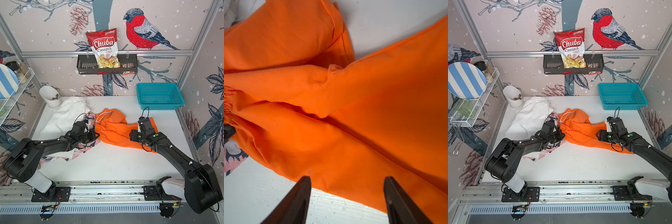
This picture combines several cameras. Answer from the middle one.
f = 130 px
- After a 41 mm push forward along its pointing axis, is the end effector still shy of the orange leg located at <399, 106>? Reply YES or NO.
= YES
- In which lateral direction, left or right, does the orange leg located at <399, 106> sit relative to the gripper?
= right
